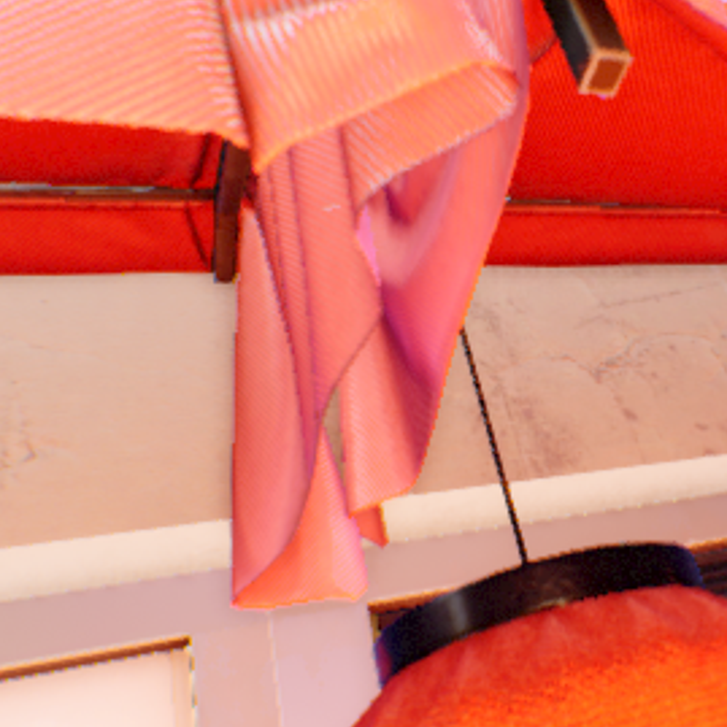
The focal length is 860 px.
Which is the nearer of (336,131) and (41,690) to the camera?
(336,131)

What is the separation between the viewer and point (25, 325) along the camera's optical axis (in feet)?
5.12

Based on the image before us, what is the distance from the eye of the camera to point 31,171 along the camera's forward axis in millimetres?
1266

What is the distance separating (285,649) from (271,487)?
389 millimetres

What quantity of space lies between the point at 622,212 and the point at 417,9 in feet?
4.19

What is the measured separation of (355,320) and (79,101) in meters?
0.32

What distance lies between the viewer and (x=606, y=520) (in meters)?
1.63

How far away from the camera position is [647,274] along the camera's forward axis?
6.04 feet

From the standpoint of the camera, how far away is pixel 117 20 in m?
0.51

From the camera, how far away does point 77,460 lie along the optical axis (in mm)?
1442

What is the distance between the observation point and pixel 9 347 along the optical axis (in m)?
1.53

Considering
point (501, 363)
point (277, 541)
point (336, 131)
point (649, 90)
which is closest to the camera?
point (336, 131)

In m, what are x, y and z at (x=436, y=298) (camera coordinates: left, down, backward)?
(-0.09, -0.07, -0.98)

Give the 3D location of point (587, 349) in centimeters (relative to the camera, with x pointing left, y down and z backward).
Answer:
(-46, -3, -170)

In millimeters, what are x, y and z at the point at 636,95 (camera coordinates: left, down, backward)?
(-330, -324, -994)

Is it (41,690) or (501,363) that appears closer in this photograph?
(41,690)

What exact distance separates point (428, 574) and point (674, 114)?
0.89 m

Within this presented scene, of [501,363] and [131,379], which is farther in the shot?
[501,363]

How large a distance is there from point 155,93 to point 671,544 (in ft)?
1.79

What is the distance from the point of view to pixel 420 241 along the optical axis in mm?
1026

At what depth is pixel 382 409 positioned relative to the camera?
1.33m

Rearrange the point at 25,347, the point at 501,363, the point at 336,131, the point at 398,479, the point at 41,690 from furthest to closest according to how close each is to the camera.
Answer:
1. the point at 501,363
2. the point at 25,347
3. the point at 41,690
4. the point at 398,479
5. the point at 336,131

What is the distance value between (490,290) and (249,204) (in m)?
0.50
